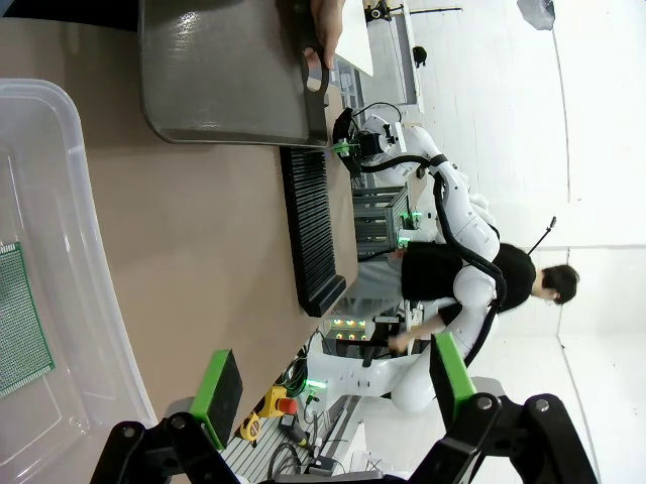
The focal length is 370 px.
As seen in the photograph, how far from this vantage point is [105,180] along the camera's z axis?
333 millimetres

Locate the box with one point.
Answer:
(91,291)

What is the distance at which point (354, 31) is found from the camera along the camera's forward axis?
1.23 meters

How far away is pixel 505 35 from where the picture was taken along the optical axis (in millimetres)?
3441

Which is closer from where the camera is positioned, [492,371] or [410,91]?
[410,91]

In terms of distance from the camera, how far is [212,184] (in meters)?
0.51

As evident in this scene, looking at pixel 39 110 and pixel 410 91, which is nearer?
pixel 39 110

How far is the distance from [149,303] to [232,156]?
0.27m

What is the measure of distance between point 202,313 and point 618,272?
16.922 feet

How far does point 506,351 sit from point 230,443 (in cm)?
450.5

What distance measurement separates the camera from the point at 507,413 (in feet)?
0.35

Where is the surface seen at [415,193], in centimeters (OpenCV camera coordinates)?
(69.8, -41.3, 269.9)

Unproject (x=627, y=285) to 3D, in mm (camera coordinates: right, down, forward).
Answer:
(4058, 513, 3662)

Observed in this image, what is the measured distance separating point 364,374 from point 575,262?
4.26m

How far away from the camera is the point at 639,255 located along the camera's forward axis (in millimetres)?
3493

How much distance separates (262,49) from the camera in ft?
1.57

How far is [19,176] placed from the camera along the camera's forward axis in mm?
234

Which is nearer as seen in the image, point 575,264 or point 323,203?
point 323,203
